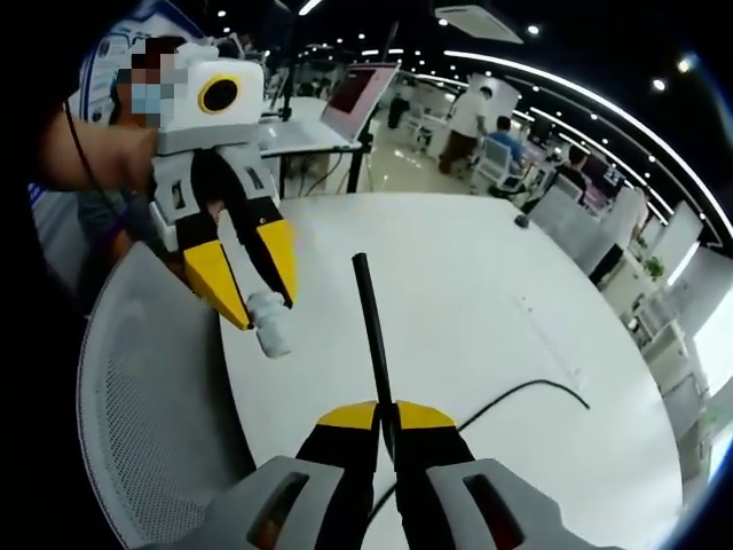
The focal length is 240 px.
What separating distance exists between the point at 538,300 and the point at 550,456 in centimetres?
39.5

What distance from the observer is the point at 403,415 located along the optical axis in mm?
89

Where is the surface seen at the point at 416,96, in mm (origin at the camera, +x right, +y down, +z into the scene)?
(886, -4227, 4203)

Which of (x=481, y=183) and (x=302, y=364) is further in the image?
(x=481, y=183)

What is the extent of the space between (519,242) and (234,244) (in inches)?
33.27

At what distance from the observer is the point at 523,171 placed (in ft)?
8.446

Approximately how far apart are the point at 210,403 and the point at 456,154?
3761 millimetres

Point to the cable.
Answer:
(370, 321)

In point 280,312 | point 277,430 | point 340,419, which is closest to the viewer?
point 340,419

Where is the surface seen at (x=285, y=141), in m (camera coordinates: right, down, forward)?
(-0.227, -0.356, 0.496)

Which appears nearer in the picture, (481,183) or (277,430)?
(277,430)

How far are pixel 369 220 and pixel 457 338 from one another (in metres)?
0.345

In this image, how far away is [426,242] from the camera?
567 millimetres

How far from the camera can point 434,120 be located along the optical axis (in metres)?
3.389

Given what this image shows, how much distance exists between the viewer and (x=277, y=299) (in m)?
0.115

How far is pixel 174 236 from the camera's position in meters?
0.095

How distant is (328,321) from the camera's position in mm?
357

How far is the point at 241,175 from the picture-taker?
13.0 centimetres
